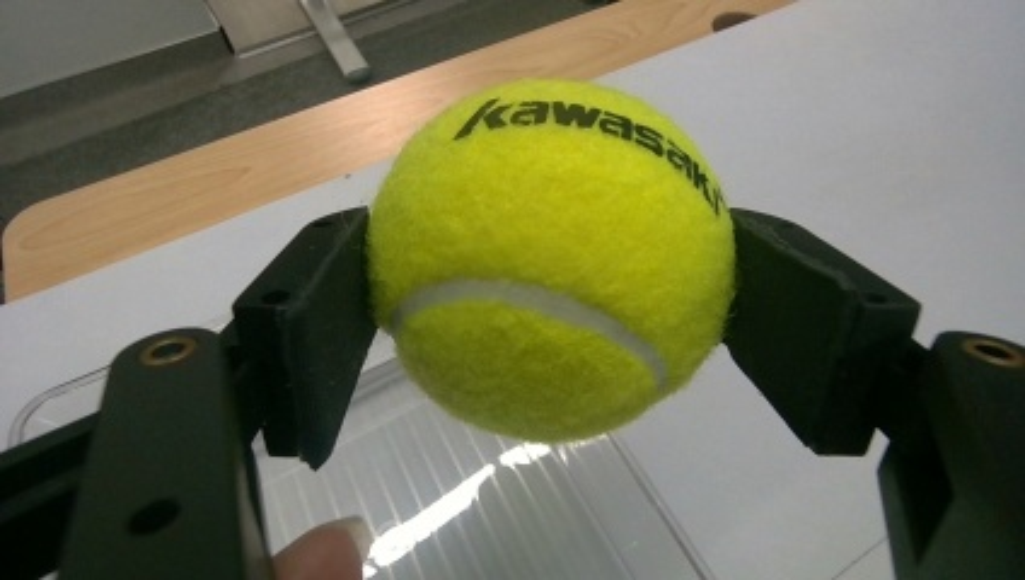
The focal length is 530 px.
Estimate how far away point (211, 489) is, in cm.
5.3
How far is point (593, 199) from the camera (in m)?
0.082
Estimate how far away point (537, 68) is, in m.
0.410
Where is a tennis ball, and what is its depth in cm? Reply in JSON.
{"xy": [549, 238], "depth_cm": 8.1}
